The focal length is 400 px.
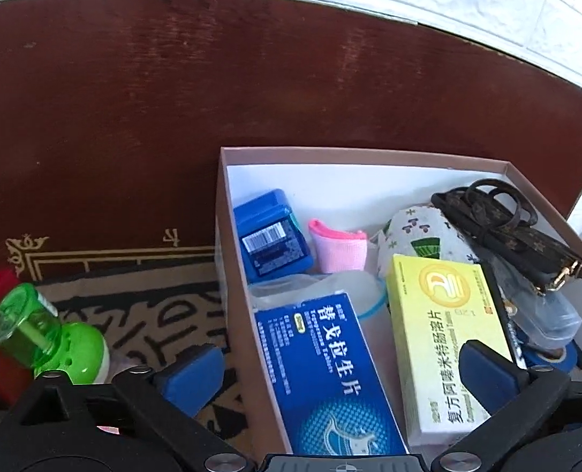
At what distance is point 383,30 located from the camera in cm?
27.8

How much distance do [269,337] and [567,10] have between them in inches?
18.54

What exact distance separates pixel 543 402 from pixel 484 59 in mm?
337

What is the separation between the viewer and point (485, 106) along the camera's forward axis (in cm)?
34.5

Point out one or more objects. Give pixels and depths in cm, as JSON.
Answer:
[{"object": "yellow box", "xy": [450, 342], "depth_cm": 20.3}, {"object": "patterned bed cover", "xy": [155, 320], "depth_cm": 31.3}, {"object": "blue box", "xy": [331, 374], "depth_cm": 18.8}, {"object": "green plug-in bottle", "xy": [47, 337], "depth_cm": 20.5}]

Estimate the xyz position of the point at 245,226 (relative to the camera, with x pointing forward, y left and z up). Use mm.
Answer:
(298, 34, 7)

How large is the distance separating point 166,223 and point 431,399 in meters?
0.260

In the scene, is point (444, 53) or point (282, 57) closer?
point (282, 57)

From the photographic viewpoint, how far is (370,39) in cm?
28.2

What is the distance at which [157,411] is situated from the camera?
0.078 m

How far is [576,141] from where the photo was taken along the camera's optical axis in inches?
15.95

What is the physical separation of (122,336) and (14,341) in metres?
0.115

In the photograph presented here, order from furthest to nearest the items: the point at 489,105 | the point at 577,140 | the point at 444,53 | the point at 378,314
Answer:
the point at 577,140, the point at 489,105, the point at 444,53, the point at 378,314

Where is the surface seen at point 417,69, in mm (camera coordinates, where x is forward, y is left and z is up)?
(306, -103, 143)

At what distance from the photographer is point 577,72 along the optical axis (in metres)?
0.389

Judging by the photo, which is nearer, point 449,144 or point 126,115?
point 126,115

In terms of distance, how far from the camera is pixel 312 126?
32.0 cm

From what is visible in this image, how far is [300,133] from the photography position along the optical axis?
32.2 centimetres
